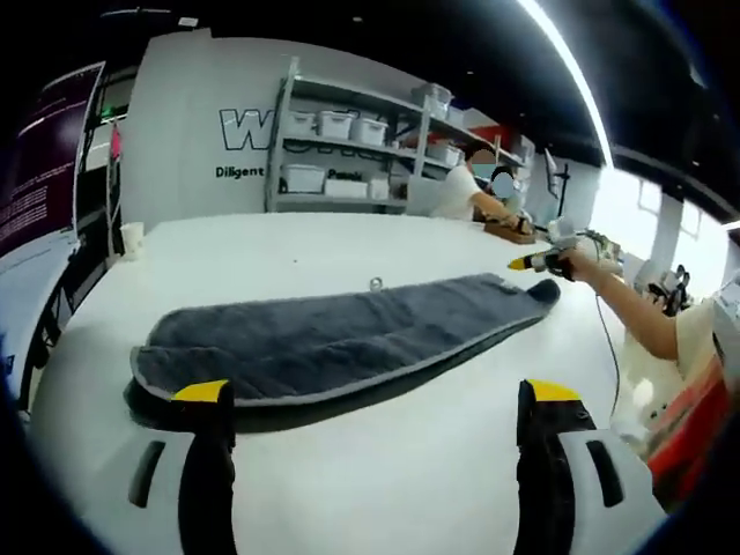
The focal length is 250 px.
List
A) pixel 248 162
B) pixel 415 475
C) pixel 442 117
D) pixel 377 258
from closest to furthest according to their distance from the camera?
pixel 415 475
pixel 377 258
pixel 248 162
pixel 442 117

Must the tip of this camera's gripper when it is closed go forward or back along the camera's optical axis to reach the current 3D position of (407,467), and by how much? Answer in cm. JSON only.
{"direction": "forward", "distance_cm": 2.7}

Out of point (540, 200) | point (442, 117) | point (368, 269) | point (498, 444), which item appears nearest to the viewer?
point (498, 444)

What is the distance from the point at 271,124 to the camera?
81.04 inches

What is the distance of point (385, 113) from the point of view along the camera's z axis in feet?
8.676

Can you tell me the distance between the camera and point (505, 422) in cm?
19.4

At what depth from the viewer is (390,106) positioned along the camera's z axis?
7.417 feet

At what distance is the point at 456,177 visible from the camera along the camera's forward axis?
147.6 centimetres

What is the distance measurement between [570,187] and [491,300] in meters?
5.994

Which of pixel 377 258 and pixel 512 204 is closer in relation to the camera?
pixel 377 258

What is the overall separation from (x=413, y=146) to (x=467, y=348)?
3257mm

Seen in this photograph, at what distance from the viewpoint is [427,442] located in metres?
0.176

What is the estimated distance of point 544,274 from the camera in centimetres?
71.1

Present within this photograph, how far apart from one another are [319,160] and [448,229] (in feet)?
6.615

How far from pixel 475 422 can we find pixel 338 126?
2.291m

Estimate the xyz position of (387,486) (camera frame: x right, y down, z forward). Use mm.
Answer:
(10, 156, 134)

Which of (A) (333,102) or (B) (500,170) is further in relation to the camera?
(A) (333,102)

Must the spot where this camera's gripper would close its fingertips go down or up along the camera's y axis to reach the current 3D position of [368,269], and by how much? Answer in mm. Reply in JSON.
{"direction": "up", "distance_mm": 67}

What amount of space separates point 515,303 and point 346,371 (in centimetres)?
37.0

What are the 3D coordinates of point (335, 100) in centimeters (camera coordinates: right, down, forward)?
(-43.2, -197.1, 218.2)

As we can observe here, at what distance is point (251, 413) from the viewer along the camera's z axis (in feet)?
0.571

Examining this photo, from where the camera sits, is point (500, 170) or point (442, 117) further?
point (442, 117)

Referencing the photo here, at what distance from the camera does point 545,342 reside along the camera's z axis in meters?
0.332

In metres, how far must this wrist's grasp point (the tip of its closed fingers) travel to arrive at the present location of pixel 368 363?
0.104

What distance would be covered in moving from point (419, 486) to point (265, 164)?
2.762 meters

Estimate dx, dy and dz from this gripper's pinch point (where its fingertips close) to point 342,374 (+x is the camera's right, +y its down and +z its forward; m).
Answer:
(-0.026, 0.037, 0.086)

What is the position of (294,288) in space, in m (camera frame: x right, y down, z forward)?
(-0.136, 0.018, 0.400)
